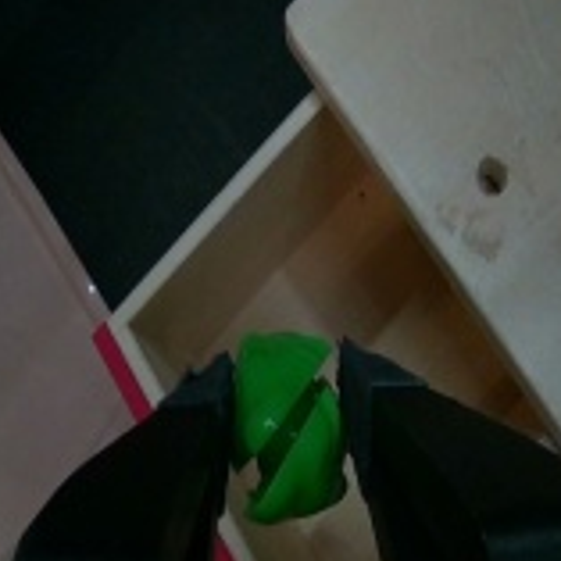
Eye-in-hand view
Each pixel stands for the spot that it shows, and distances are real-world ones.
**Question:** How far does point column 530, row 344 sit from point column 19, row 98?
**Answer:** approximately 27.9 centimetres

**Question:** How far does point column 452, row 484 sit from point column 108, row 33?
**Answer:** approximately 28.6 centimetres

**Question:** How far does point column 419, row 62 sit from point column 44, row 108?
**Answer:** approximately 21.7 centimetres

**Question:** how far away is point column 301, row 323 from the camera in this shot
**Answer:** approximately 26.2 centimetres

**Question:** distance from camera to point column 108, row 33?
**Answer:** approximately 31.0 centimetres

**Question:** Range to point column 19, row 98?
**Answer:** approximately 31.0 centimetres

